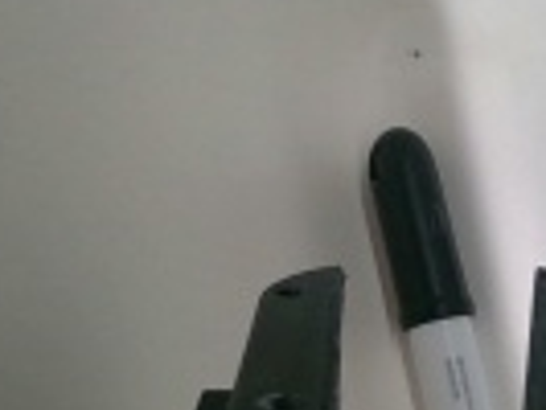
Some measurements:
foreground pick, the surface at [219, 55] vs the surface at [433, 330]: surface at [219, 55]
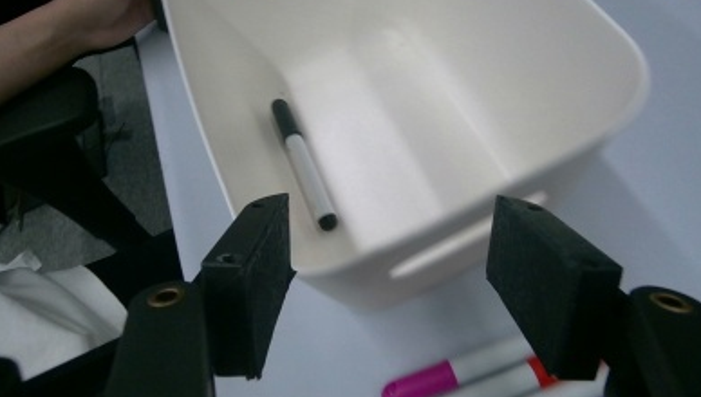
foreground pick, the surface at [635, 181] vs the surface at [631, 29]: surface at [635, 181]
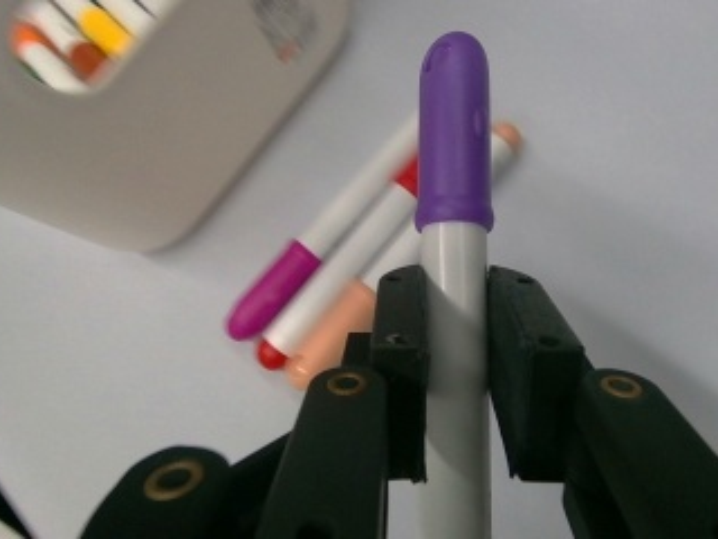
foreground pick, the surface at [23, 324] vs the surface at [160, 436]: surface at [160, 436]
